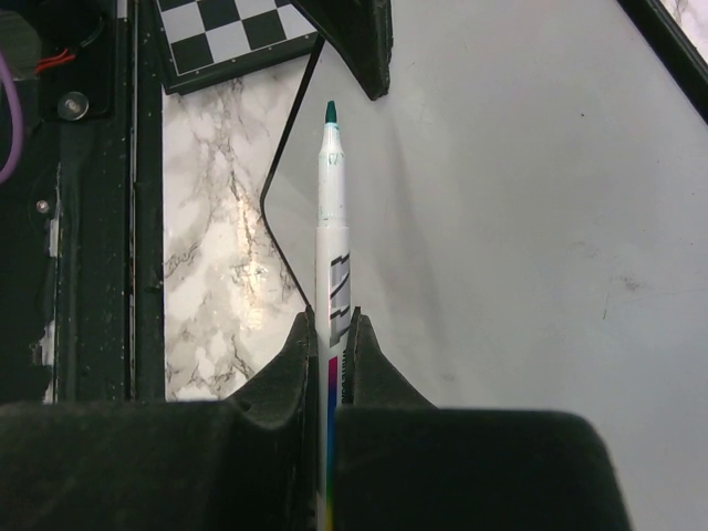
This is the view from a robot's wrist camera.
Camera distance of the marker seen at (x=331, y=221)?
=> Approximately 11.8 cm.
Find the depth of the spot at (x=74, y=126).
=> Approximately 41.6 cm.
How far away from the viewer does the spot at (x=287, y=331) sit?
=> Approximately 37.4 cm.
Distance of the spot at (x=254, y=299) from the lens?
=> Approximately 38.0 cm.
